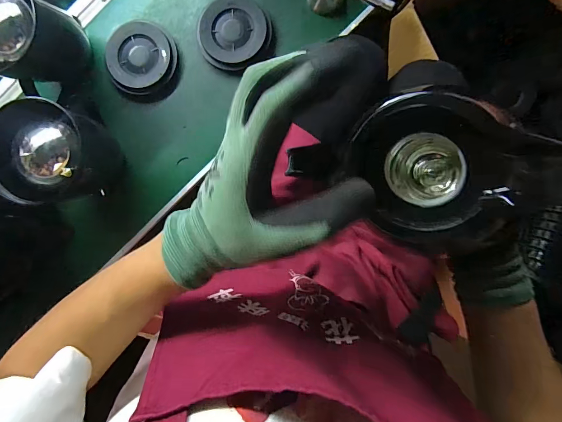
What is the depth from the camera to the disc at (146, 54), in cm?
58.0
